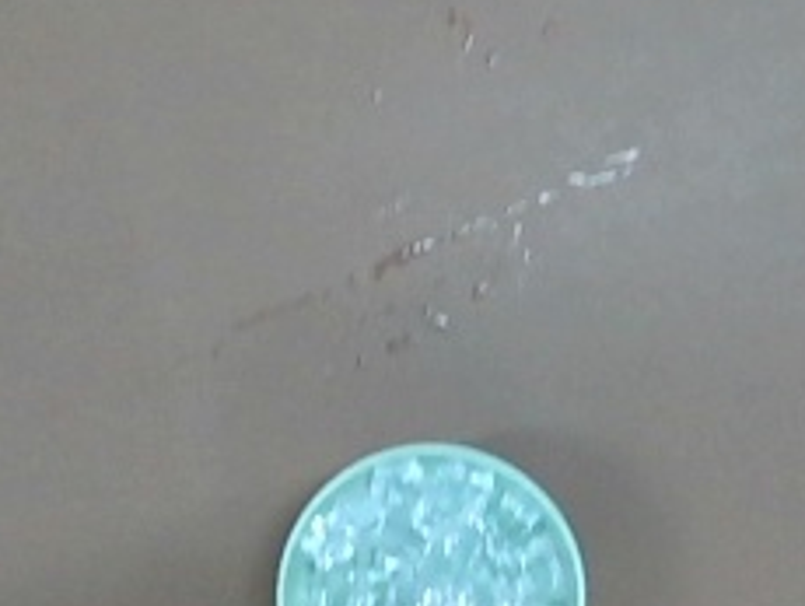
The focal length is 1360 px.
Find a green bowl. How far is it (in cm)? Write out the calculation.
Pixel: (435, 572)
Endpoints: (278, 597), (586, 597)
Span in the image = 586 - 278 = 308 px
Physical span ~ 13.6 cm
Depth = focal length * physical span / span in the image = 1360 * 13.6 / 308 = 60.1 cm
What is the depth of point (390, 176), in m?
0.63
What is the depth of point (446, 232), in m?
0.63
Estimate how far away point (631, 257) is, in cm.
63.3
